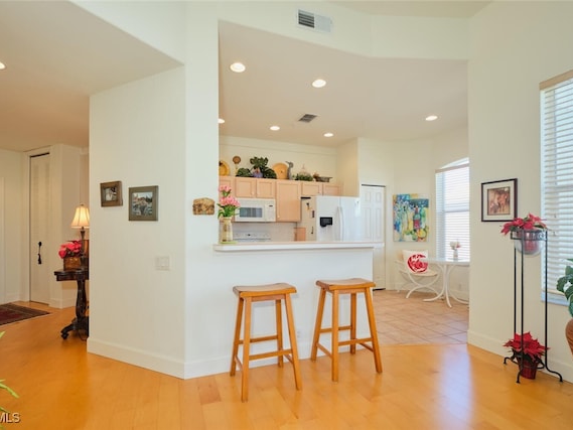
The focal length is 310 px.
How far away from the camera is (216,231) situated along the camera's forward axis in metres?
2.63

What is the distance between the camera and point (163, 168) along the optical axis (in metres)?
2.64

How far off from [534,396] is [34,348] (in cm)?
438

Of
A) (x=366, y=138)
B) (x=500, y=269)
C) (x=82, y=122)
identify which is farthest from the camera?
(x=366, y=138)

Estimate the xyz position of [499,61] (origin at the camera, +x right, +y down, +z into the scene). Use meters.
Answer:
(2.01, -1.45, 3.06)

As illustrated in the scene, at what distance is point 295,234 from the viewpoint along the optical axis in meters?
5.95

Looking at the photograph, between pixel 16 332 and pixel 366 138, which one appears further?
pixel 366 138

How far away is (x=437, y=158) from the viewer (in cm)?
592

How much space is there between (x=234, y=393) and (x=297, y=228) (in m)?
3.84

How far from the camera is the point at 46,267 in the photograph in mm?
4876

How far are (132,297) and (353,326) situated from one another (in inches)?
80.4

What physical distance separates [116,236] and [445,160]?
5421 millimetres

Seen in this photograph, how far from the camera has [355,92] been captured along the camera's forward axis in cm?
395

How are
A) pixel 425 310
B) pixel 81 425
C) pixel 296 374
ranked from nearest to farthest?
pixel 81 425 < pixel 296 374 < pixel 425 310

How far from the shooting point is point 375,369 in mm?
2691

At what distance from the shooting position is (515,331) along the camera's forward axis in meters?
2.68

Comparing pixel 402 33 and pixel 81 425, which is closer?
pixel 81 425

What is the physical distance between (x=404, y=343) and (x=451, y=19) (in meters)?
3.40

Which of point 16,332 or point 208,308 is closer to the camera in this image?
point 208,308

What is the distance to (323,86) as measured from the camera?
12.3 feet

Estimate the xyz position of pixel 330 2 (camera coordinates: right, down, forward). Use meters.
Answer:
(0.41, -2.02, 2.99)

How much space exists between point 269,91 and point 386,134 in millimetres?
2824

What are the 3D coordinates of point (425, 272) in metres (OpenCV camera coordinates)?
(2.37, 0.98, 5.46)
